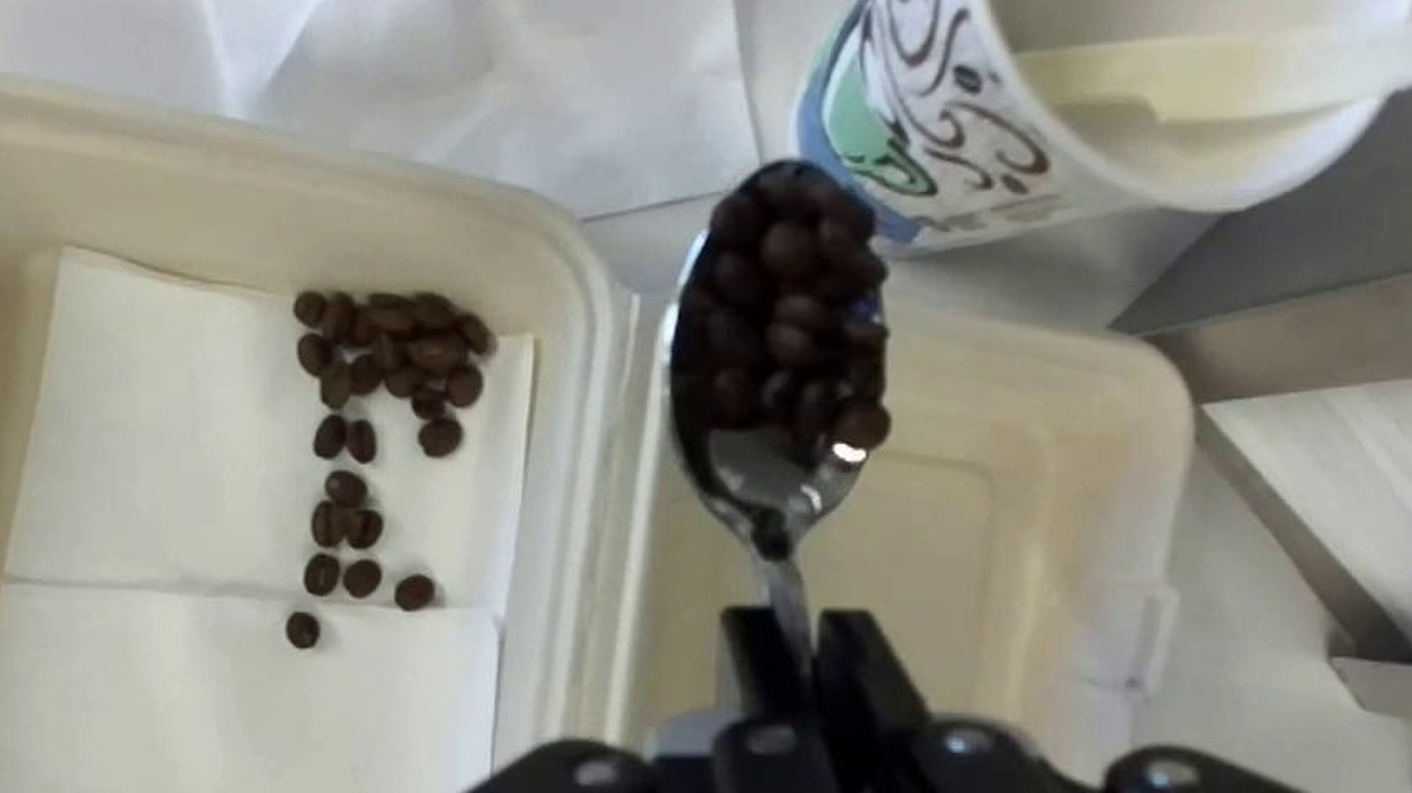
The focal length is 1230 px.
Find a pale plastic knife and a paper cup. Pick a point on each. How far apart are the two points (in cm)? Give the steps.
Pale plastic knife: at (1250, 75), depth ≈ 23.1 cm
Paper cup: at (923, 121), depth ≈ 23.9 cm
Difference in the image plane ≈ 5.9 cm
Depth difference = 23.9 - 23.1 = 0.8 cm
Total distance = √(difference in the image plane² + depth difference²) = √(5.9² + 0.8²) = 6.0 cm
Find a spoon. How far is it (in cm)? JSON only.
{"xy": [774, 484], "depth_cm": 17.3}
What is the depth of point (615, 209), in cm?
30.5
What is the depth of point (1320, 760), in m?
0.359
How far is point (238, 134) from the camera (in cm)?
24.5
